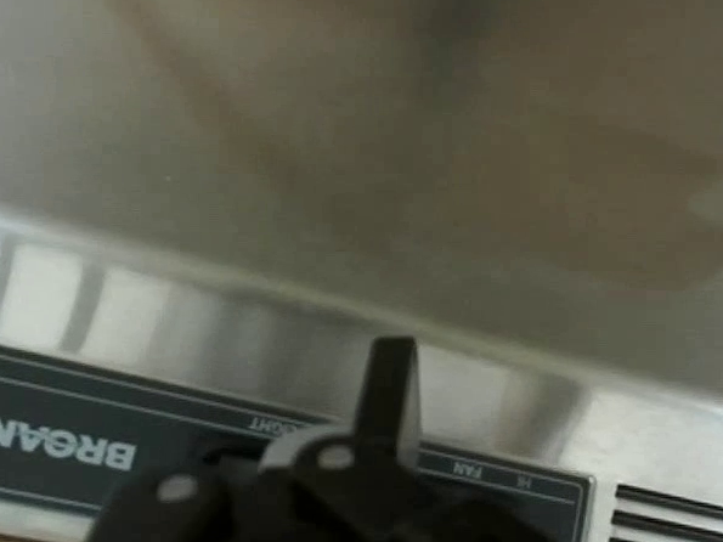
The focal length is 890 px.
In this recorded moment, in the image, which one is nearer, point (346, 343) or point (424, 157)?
point (424, 157)

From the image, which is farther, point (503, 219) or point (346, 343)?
point (346, 343)

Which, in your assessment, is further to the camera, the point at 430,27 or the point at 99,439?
the point at 99,439

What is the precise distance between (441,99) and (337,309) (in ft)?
0.249

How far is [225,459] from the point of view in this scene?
200 mm

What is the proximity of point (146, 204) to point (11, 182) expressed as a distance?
2.7 cm

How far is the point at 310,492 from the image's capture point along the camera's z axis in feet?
0.367

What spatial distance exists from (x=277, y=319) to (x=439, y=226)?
0.164ft

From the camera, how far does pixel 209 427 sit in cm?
20.3

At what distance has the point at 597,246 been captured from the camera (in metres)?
0.174

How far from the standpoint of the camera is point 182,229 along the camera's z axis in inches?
7.81

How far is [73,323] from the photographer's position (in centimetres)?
20.3

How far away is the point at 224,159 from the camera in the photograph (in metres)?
0.174

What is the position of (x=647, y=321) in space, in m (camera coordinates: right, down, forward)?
(0.065, 0.011, 0.195)

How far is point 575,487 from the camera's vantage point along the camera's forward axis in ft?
0.701

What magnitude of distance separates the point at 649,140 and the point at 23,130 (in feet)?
0.380

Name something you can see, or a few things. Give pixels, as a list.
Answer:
- pale switch (289,445)

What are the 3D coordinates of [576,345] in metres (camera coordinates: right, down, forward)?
(0.052, 0.018, 0.210)
